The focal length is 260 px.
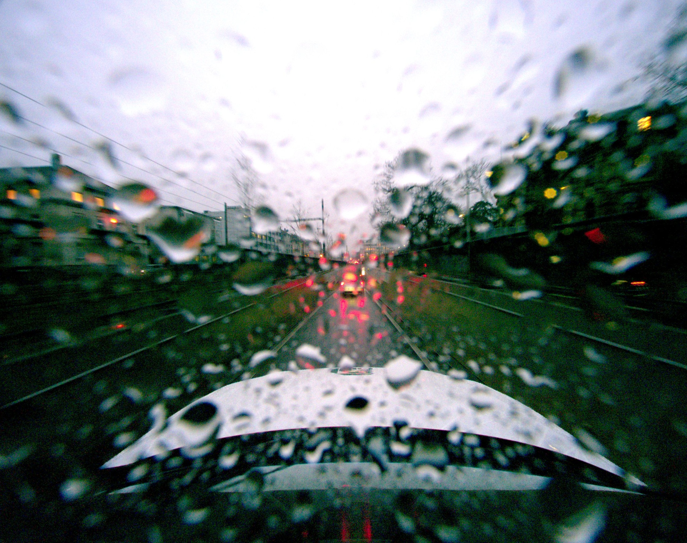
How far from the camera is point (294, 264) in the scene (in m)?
11.1

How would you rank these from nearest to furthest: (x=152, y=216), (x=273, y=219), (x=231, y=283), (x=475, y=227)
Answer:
1. (x=231, y=283)
2. (x=475, y=227)
3. (x=273, y=219)
4. (x=152, y=216)

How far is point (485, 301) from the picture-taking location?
491cm

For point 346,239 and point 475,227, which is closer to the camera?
point 475,227

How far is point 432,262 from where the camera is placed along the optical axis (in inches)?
349

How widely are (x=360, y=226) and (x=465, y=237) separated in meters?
38.4

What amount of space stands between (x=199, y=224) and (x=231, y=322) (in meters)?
66.7

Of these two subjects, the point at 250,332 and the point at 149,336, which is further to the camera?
the point at 250,332

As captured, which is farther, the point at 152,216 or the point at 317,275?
the point at 152,216

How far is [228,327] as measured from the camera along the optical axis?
476 centimetres

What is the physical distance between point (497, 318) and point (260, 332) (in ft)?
17.0

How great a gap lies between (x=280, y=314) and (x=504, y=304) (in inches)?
239

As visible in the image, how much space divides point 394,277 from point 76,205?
44.1 m

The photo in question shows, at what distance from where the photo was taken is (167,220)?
175 feet

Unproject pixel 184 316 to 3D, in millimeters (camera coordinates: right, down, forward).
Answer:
(-2274, 633, 3575)

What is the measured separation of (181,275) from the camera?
3.84 m

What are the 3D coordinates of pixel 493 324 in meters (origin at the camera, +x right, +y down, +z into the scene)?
(2.61, 0.96, 4.61)

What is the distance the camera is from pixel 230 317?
16.0 ft

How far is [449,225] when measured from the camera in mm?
25726

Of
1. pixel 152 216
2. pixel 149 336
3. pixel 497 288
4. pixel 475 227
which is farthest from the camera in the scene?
pixel 152 216

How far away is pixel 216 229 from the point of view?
6608 centimetres

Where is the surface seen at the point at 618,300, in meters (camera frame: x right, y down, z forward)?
(7.01, 0.79, 6.67)

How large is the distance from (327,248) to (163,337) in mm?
36787
